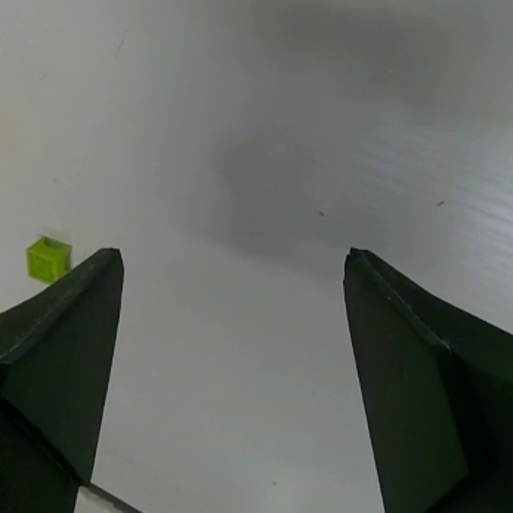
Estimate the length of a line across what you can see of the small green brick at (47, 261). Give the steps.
Real size ≈ 1.8 cm
Opposite edges: (41, 279), (54, 241)
Size in pixels = √((54 - 41)² + (279 - 241)²) = 40 px
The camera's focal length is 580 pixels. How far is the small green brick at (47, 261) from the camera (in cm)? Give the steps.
Depth = focal length × real size / size in pixels = 580 × 1.8 / 40 = 26.1 cm
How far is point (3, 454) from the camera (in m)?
0.074
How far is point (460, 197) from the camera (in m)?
0.187
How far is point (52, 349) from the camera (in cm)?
9.2
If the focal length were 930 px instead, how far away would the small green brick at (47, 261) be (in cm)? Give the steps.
Depth = focal length × real size / size in pixels = 930 × 1.8 / 40 = 41.9 cm
